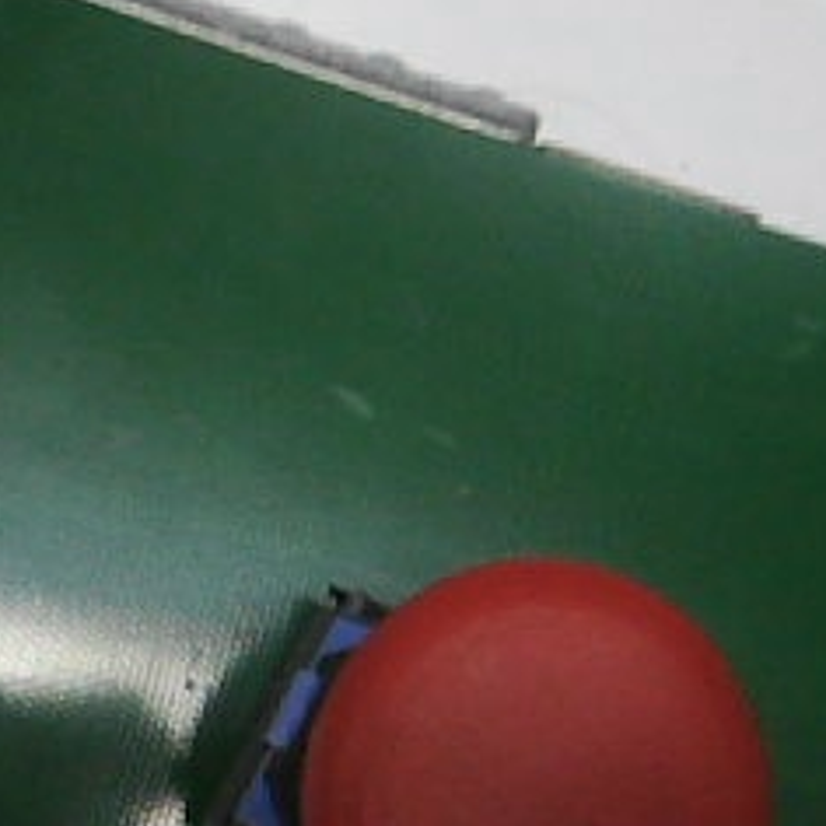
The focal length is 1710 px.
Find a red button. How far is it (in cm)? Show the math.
Position in the image: (537, 792)
Edges: (302, 813), (771, 813)
Span in the image = 771 - 302 = 469 px
True span ~ 3.9 cm
Distance = focal length * true span / span in the image = 1710 * 3.9 / 469 = 14.2 cm
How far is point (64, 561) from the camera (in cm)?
20.4
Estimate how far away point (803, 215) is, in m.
0.30
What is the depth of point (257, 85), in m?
0.22
